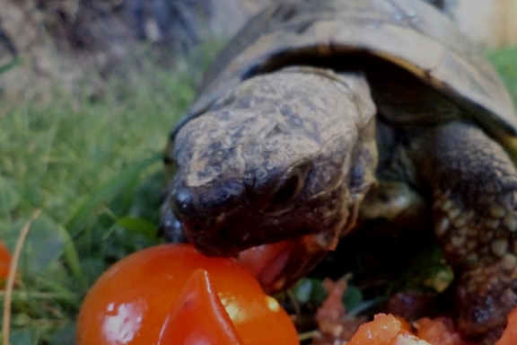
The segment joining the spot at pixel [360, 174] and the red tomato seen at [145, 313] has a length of 3.2 inches.
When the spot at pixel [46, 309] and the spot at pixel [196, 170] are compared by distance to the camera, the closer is the spot at pixel [196, 170].
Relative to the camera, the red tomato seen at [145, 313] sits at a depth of 5.9 inches.
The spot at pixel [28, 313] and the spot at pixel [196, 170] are 3.0 inches apart.
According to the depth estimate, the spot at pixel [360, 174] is 8.2 inches from the camera.
